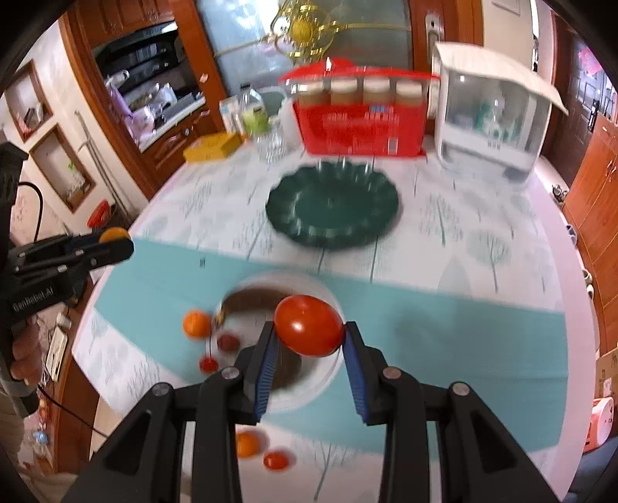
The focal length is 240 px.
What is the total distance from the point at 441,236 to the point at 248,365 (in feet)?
1.225

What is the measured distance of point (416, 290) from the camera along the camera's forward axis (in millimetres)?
310

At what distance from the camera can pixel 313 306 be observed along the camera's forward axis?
0.364 feet

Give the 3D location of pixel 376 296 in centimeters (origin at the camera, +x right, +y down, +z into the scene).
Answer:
(9.3, 4.3, 31.7)

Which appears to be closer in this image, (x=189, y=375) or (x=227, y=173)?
(x=189, y=375)

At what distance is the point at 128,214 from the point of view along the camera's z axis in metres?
1.266

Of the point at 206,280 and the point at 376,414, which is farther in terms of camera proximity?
the point at 206,280

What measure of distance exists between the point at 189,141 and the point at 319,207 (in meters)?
1.593

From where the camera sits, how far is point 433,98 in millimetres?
424

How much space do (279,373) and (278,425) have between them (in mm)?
80

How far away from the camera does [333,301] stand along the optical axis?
0.324 metres

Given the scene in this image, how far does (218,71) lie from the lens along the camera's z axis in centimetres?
53.7

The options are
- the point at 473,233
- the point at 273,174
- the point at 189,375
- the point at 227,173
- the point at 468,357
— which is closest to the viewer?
the point at 468,357

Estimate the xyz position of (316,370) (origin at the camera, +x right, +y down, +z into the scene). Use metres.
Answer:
(0.008, 0.131, 0.275)

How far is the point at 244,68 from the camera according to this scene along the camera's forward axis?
53.8cm

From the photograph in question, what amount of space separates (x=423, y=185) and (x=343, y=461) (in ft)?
1.613

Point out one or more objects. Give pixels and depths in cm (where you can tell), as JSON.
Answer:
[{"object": "white appliance", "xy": [490, 112]}, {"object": "dark green scalloped plate", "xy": [331, 201], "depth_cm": 42.7}, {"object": "red tomato", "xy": [309, 325], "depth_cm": 10.5}, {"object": "yellow box", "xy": [211, 146], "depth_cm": 60.9}]

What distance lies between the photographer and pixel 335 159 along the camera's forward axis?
520mm
